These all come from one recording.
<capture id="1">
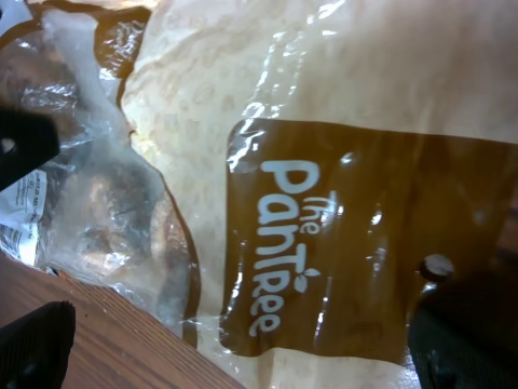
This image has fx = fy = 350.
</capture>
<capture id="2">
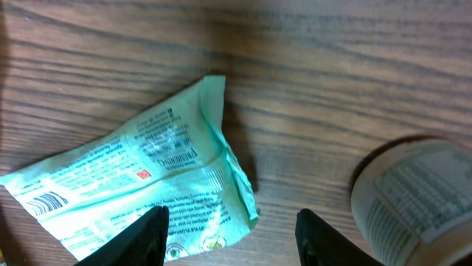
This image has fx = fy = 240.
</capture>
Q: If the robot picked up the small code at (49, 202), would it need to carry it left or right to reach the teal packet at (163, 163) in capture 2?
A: right
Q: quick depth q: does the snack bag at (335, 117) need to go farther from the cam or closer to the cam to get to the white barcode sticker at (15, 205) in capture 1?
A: farther
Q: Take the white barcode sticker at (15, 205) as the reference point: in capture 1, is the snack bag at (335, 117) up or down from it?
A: up
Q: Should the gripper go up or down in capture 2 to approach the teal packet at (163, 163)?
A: up
